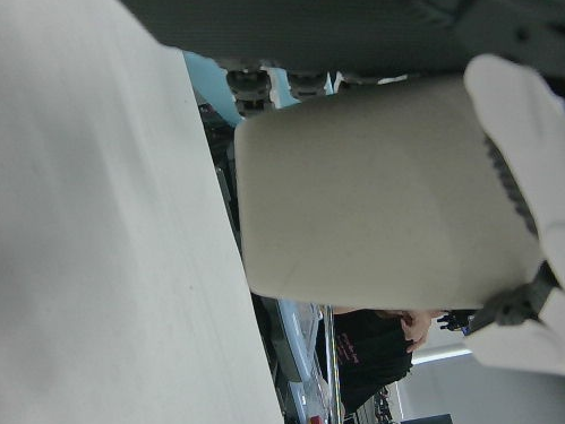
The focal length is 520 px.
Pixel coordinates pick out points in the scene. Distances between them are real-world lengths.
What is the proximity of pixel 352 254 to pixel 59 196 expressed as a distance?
135mm

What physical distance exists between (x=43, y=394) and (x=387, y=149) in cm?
13.8

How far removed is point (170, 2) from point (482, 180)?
0.223 feet

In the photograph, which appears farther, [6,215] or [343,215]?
[6,215]

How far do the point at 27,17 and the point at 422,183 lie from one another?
177 millimetres

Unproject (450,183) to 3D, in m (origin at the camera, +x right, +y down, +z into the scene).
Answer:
(0.035, -0.006, 0.108)

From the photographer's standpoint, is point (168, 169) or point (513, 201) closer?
point (513, 201)

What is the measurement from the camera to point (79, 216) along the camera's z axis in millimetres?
216

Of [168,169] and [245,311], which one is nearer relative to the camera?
[168,169]

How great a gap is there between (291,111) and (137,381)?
0.534 ft

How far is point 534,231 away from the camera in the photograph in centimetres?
9.3

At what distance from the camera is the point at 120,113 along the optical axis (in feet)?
0.90

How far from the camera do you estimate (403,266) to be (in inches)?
4.46

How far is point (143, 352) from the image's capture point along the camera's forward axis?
0.808 feet

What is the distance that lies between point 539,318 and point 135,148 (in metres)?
0.23

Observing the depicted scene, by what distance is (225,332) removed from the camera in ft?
1.21

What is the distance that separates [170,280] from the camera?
294 mm

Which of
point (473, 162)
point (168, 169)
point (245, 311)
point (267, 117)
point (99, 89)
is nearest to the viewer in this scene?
point (473, 162)

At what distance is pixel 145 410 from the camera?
0.24 metres

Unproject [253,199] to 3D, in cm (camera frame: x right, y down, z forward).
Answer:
(-0.7, -0.3, 12.8)

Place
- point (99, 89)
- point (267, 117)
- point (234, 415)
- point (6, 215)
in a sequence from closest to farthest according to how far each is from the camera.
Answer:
point (267, 117) < point (6, 215) < point (99, 89) < point (234, 415)

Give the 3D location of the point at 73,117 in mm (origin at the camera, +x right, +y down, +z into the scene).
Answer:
(-89, -41, 226)

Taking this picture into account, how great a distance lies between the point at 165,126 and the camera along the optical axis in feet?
1.09
